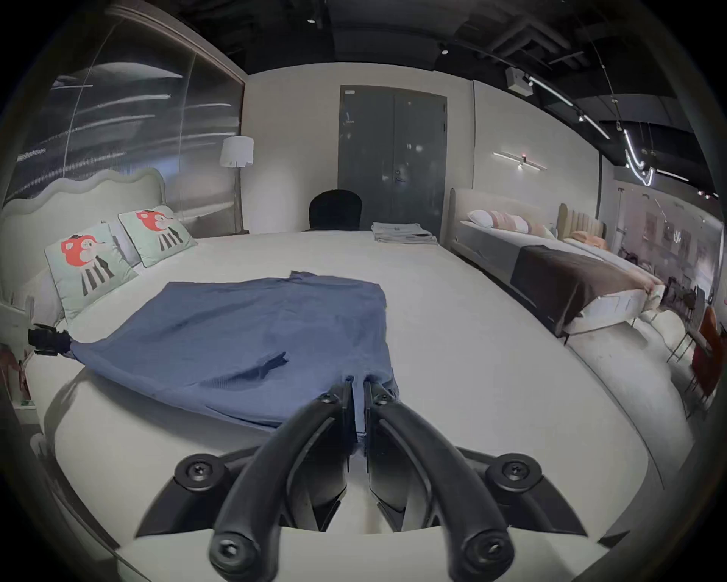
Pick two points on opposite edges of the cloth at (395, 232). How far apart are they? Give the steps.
Physical span ≈ 29.0 cm
Edge pixels: (373, 232), (431, 234)
Apparent span = √((431 − 373)² + (234 − 232)²) = 58 px
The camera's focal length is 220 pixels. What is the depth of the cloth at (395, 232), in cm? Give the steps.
Distance from the camera = focal length × physical span ÷ apparent span = 220 × 29.0 ÷ 58 = 110.0 cm
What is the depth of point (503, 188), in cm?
252.3
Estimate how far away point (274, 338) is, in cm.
26.5
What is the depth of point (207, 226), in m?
1.851
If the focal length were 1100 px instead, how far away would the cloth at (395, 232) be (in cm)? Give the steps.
Distance from the camera = focal length × physical span ÷ apparent span = 1100 × 29.0 ÷ 58 = 550.0 cm
